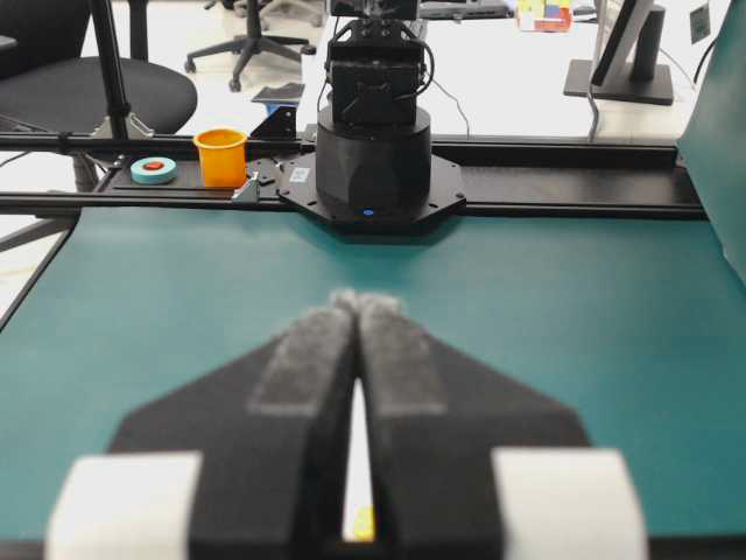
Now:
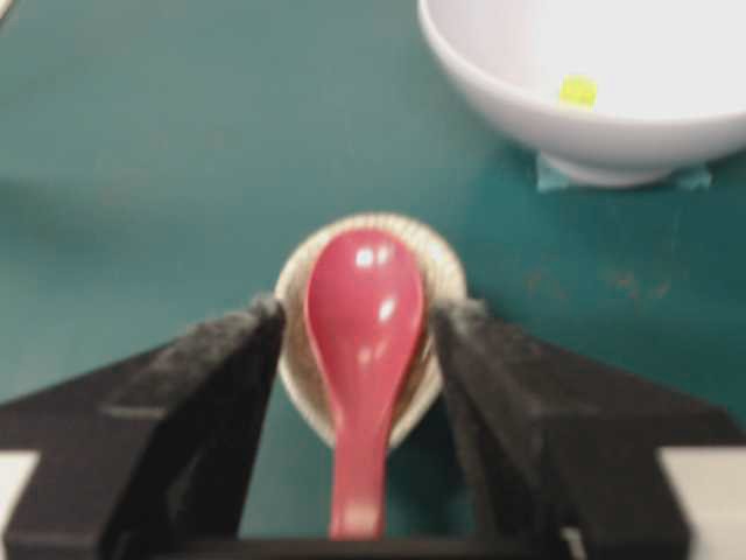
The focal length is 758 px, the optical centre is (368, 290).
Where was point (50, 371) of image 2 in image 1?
out of view
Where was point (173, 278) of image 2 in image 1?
out of view
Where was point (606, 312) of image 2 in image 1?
out of view
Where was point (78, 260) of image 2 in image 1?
out of view
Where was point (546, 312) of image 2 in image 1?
out of view
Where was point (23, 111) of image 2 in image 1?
out of view
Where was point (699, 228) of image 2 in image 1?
out of view
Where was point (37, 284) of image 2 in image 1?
out of view
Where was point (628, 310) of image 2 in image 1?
out of view
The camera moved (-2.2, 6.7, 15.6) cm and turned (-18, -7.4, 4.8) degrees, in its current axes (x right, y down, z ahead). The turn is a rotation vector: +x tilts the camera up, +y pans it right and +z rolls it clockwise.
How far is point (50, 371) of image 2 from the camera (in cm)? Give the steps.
In image 1: out of view, so can't triangulate
Estimated depth ≈ 27.9 cm
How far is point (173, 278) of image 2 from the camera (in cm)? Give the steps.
In image 1: out of view, so can't triangulate
Estimated depth ≈ 30.2 cm
